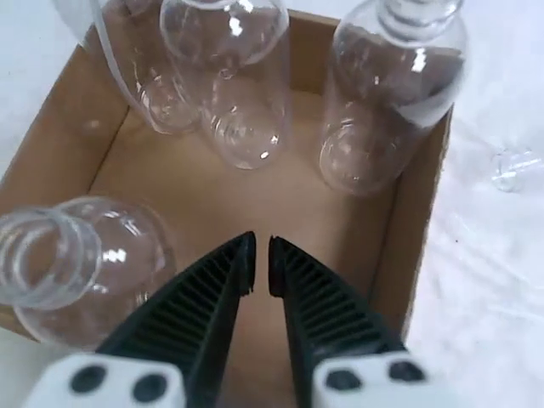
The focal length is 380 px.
[request] Tell me the distance from the viewpoint to the surface at (307,185).
[reply] Roughly 19.9 centimetres.
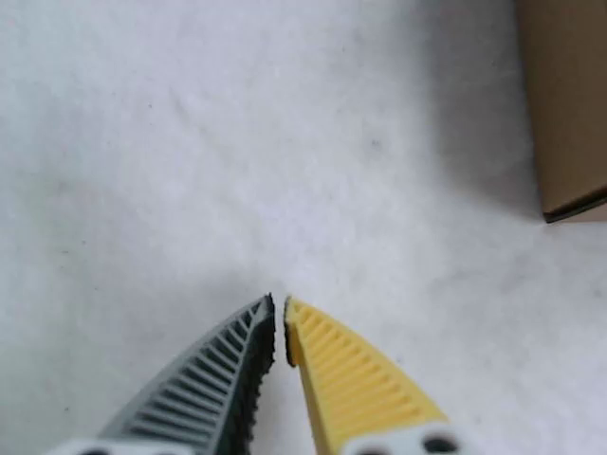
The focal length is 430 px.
[request] Tell me the distance from the viewpoint to the surface at (531,129).
[reply] Roughly 17.8 centimetres.
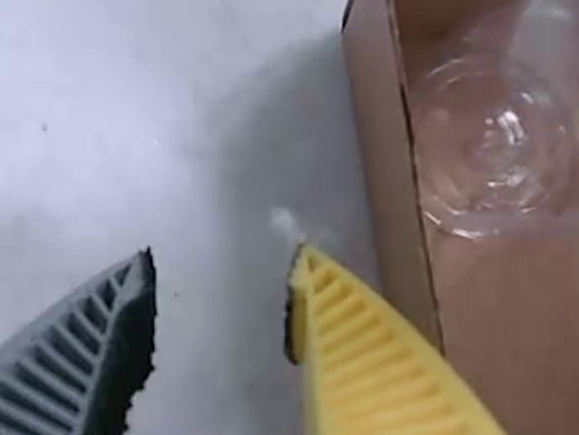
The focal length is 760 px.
[request] Tell me the distance from the viewpoint to the surface at (277,427).
[reply] Roughly 15.0 centimetres.
